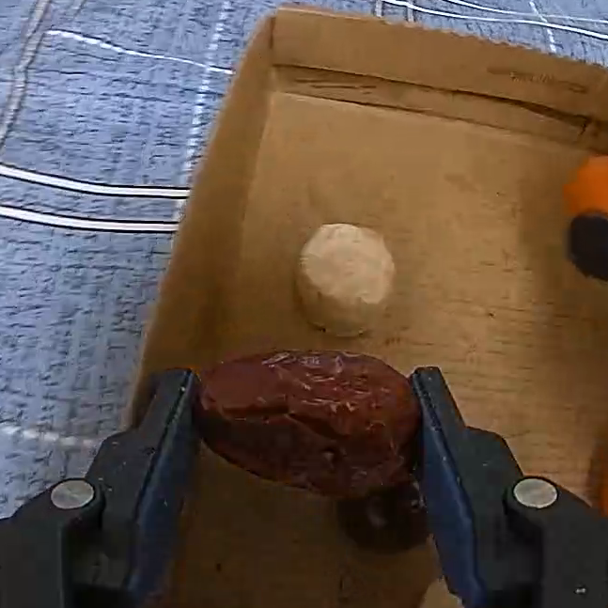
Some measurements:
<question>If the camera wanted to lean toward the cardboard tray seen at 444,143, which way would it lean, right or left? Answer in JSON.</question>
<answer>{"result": "right"}</answer>
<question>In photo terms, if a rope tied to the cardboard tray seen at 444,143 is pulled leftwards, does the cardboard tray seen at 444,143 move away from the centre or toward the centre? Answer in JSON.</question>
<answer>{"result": "toward the centre"}</answer>
